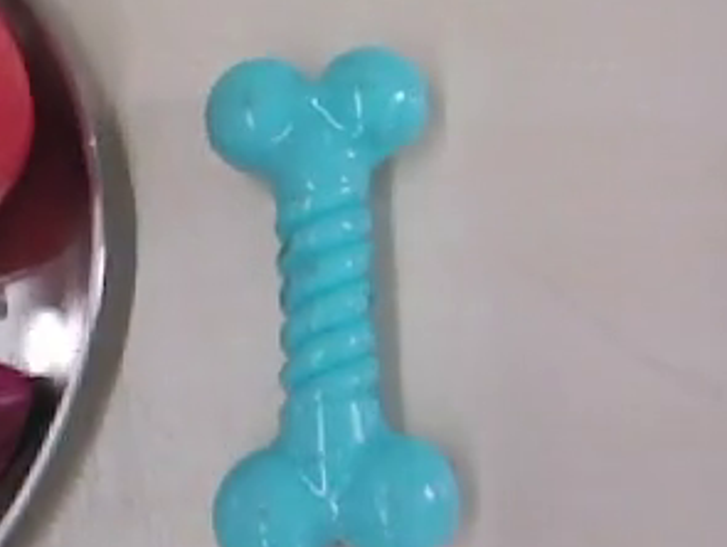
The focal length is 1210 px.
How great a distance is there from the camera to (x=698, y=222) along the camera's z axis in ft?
1.069

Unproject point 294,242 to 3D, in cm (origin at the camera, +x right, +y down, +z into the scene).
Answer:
(-1.8, -0.8, 31.3)

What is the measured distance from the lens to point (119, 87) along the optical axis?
353mm

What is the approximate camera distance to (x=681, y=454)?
0.317 metres

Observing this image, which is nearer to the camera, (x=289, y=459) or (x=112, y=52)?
(x=289, y=459)

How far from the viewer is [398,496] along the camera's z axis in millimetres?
300

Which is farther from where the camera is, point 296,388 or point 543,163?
point 543,163

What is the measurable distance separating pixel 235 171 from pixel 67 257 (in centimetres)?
5.1

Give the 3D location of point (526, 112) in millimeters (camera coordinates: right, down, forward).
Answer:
(46, -45, 337)

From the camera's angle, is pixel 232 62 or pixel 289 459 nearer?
pixel 289 459

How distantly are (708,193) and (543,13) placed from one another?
2.72 inches

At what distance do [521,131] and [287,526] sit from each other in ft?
0.400

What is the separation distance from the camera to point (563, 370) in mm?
324

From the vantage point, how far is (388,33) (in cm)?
34.6

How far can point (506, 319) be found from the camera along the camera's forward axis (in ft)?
1.076

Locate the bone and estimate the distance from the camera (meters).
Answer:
(331, 314), 0.308 meters

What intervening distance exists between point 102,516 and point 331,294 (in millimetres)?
86

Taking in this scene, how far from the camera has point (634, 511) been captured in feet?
1.037
